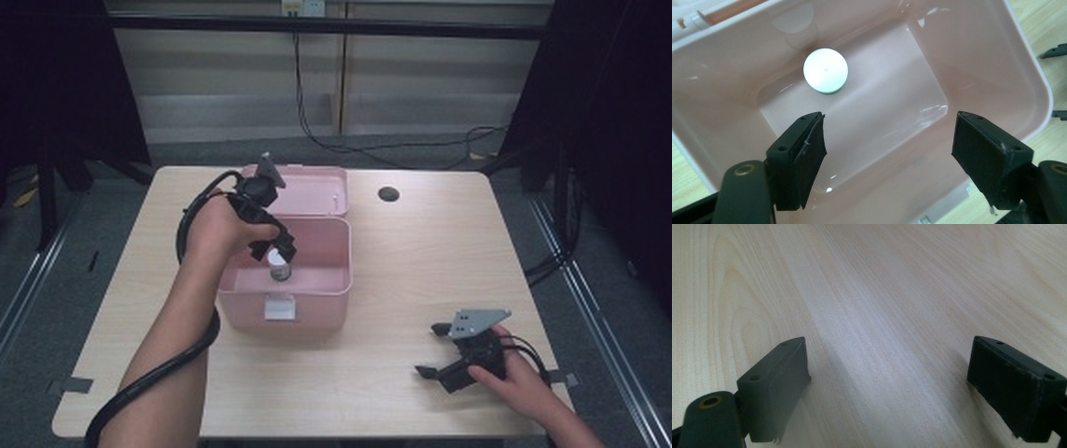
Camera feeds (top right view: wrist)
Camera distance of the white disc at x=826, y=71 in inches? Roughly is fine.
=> 7 inches.
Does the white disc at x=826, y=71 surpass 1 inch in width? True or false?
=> True.
